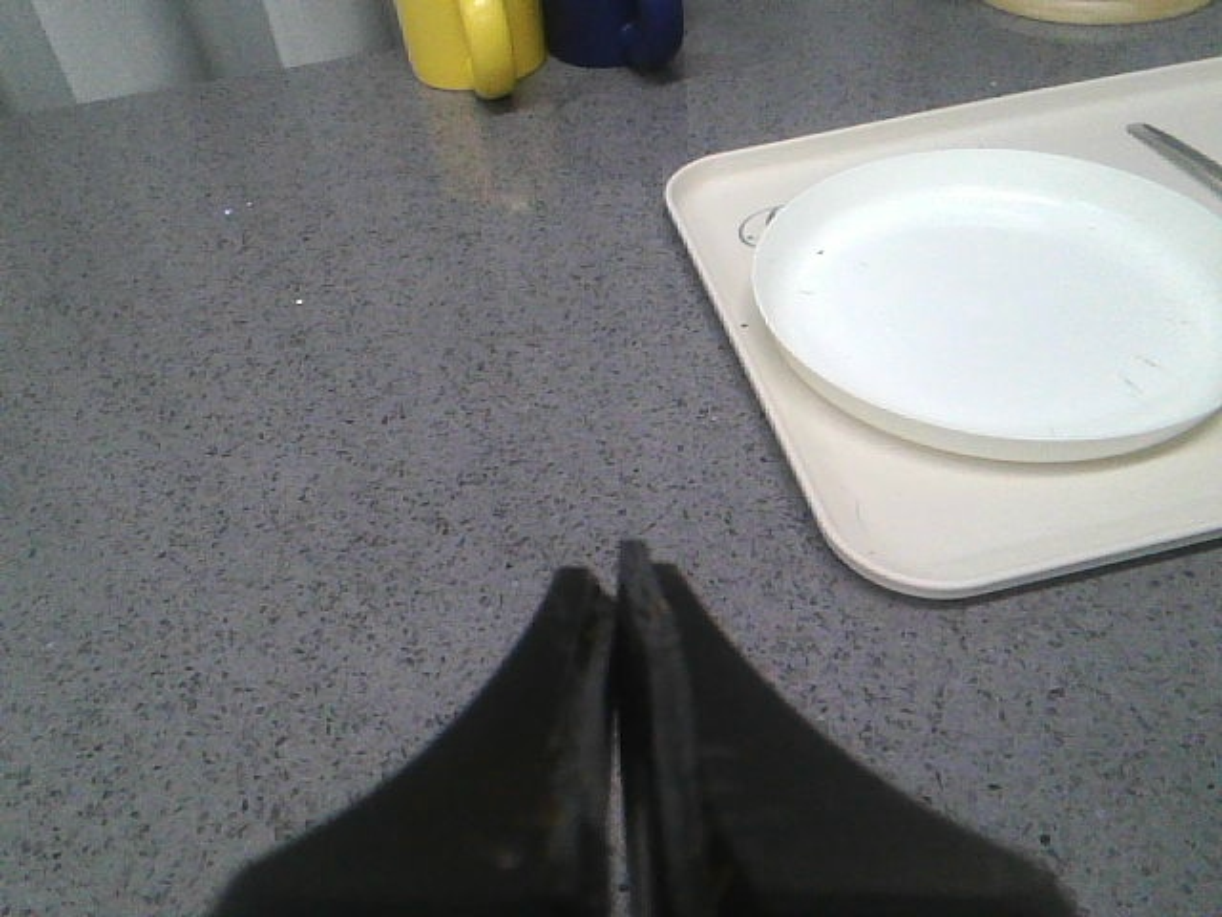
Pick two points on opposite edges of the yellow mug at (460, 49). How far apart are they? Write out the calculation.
True size ~ 8.4 cm
Edges: (407, 49), (545, 49)
Size in the image = 545 - 407 = 138 px
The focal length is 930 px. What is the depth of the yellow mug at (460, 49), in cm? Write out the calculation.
Distance = focal length * true size / size in the image = 930 * 8.4 / 138 = 56.6 cm
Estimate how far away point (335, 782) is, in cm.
25.5
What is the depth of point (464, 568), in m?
0.30
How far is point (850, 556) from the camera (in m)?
0.28
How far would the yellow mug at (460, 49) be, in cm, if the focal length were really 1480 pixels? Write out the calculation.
Distance = focal length * true size / size in the image = 1480 * 8.4 / 138 = 90.1 cm
